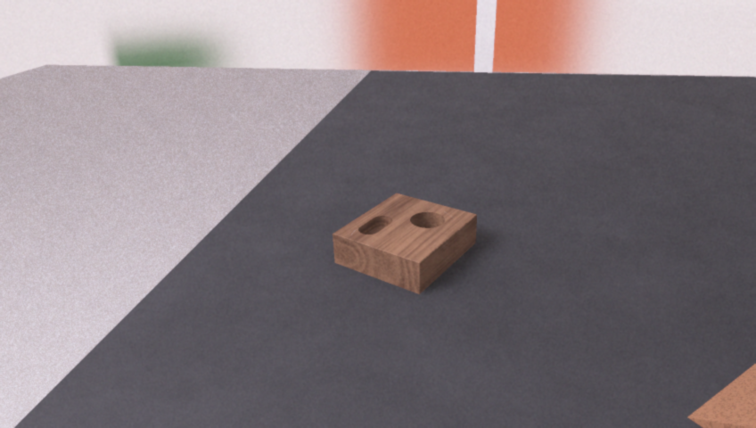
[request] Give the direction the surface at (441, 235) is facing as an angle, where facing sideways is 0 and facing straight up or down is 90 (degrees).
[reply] 89
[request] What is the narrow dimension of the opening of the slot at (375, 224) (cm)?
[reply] 1.7
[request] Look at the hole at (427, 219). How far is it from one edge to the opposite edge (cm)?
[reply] 2.8
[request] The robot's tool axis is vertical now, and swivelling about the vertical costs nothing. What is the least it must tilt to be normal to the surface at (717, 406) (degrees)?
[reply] 32
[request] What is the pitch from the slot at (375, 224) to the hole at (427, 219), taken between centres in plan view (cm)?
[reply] 4.2
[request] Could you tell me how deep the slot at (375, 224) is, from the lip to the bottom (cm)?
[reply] 1.0
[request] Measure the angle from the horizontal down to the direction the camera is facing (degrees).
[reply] 27
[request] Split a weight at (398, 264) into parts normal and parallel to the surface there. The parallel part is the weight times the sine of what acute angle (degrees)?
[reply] 90
